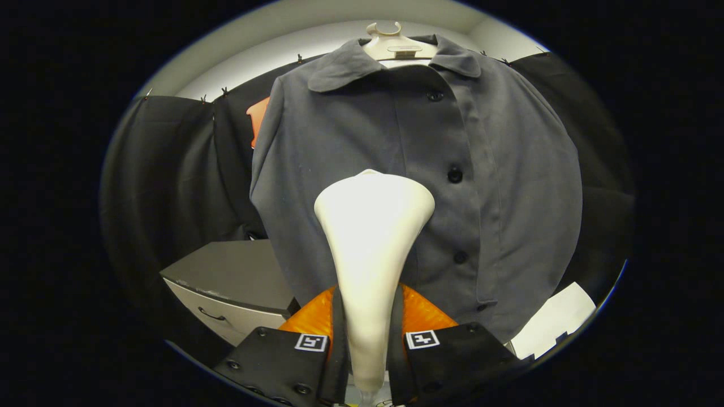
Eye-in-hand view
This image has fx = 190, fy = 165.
> How far does the camera sit from the grey button-up shirt at <498, 186>? Reply in plain English.
The depth is 16.7cm.
> What distance separates the cream-white garment steamer at <371, 237> from the camera? Reply in plain English.
Around 12.7cm.
> Which object has the greater depth, the drawer at <225, 288> or the point at <494, 125>? Reply in plain English.
I think the drawer at <225, 288>.
> Who is nearer to the camera, the point at <331, 207> or the point at <283, 261>? Reply in plain English.
The point at <331, 207> is nearer the lens.
> Which is more close to camera, the point at <416, 324> or the point at <340, 137>? Reply in plain English.
The point at <416, 324>, it seems.
> what's the gap in depth from the point at <304, 327> to the point at <453, 195>
Reply in plain English.
Something like 9.4cm.
